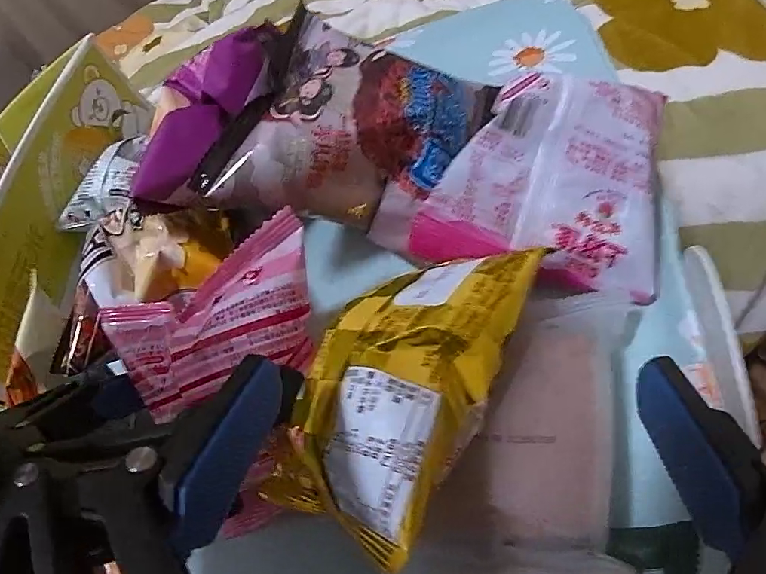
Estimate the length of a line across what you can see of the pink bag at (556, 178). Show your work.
Actual size ≈ 8.0 cm
Edge pixels: (454, 158), (654, 198)
Apparent size = √((654 − 454)² + (198 − 158)²) = 204 px
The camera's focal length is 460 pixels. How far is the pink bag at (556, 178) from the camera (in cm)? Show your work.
Depth = focal length × actual size / apparent size = 460 × 8.0 / 204 = 18.0 cm
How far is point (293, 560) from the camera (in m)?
0.154
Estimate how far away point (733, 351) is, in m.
0.117
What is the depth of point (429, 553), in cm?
12.2
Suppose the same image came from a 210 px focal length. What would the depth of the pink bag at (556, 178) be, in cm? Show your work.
Depth = focal length × actual size / apparent size = 210 × 8.0 / 204 = 8.2 cm
